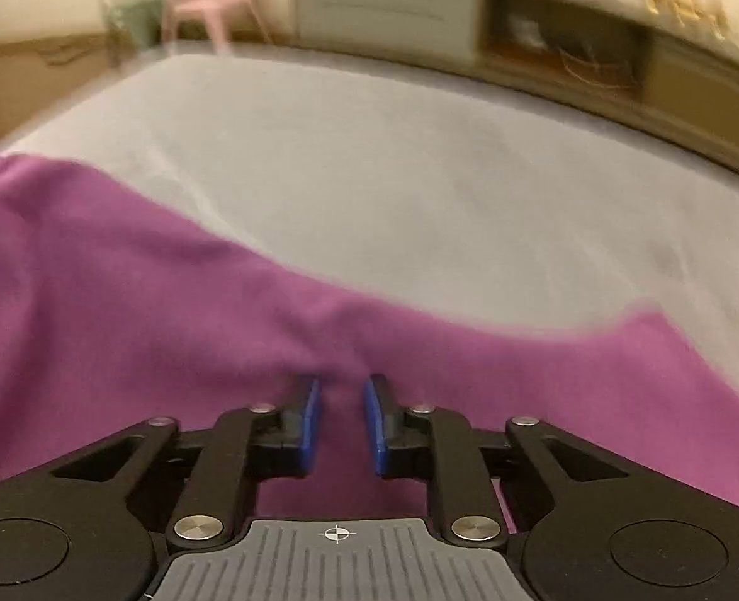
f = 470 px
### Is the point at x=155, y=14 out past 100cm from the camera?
yes

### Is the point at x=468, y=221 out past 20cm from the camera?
yes

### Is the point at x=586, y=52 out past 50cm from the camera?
yes

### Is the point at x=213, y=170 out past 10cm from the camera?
yes

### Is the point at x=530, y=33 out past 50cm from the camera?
yes

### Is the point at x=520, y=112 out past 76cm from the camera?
no

